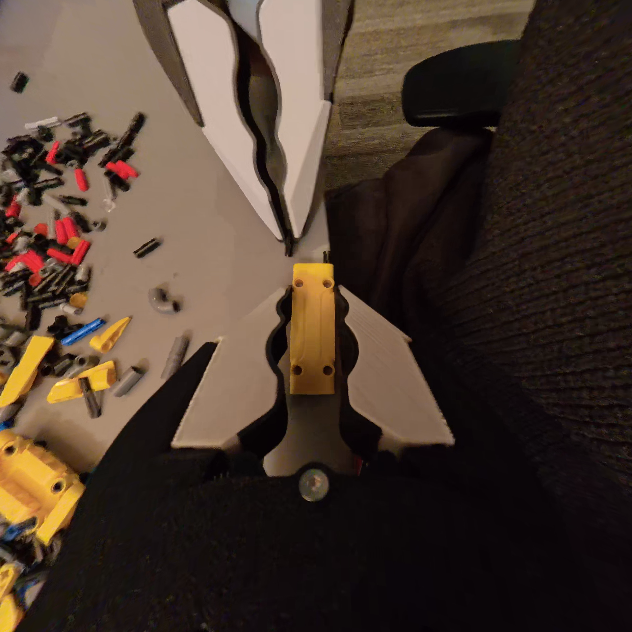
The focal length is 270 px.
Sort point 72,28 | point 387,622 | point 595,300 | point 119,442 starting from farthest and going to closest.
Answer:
point 72,28 → point 595,300 → point 119,442 → point 387,622

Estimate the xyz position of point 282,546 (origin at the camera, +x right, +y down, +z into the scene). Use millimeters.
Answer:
(-5, 38, 44)

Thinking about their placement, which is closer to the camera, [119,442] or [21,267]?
[119,442]

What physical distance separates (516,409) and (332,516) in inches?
4.80

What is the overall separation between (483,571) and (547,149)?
0.133m

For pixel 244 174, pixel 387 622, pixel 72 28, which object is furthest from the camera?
pixel 72 28

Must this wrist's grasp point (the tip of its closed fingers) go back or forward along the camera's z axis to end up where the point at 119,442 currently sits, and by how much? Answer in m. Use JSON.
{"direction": "back", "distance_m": 0.090}

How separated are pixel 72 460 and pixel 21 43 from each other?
1.063 ft

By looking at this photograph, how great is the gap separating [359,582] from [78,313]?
0.195 meters

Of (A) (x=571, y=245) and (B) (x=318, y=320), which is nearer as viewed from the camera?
(A) (x=571, y=245)

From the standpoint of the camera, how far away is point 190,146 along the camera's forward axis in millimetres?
184

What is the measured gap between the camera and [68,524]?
4.89 inches

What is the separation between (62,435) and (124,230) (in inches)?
4.92

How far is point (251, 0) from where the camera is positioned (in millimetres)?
117

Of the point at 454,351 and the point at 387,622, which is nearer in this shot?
the point at 387,622

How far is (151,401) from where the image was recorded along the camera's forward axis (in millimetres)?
73

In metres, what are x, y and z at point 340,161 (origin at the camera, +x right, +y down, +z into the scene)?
(0.095, -0.596, 1.023)

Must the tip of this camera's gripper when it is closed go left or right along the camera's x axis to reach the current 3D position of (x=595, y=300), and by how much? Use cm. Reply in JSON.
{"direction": "right", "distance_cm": 9.5}

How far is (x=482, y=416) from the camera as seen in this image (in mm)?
69

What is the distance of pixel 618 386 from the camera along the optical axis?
0.281ft

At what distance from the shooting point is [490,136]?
264 millimetres

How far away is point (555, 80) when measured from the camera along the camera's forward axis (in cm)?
9.6

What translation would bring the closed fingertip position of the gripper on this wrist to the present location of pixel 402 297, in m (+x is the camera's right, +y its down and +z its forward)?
(0.064, 0.001, 0.045)

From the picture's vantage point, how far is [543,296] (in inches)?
4.09

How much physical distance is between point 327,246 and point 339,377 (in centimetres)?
7.8

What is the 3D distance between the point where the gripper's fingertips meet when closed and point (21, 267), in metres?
0.183

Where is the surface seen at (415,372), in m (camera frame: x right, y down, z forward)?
(0.031, 0.018, 0.083)
